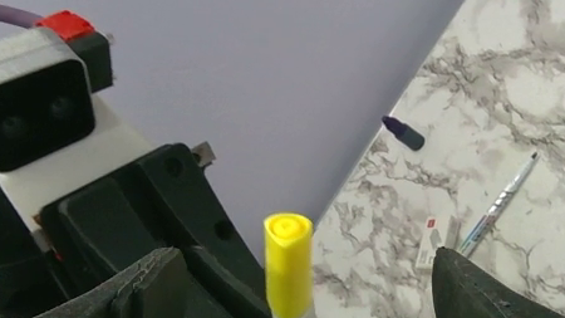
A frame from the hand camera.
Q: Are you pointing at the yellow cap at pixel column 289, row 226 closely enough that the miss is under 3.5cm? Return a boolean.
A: true
